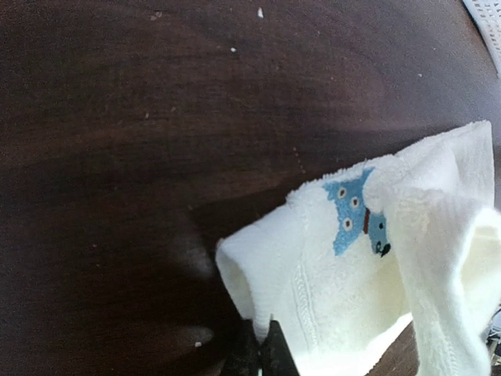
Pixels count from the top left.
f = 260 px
Work out how far the towel at (383, 243) is from the camera's viewpoint. Answer in metres.
0.117

how much to move the arm left or right and up or down so it lines up with the towel at (383, 243)
Answer in metres.
0.060 right, then 0.018 up

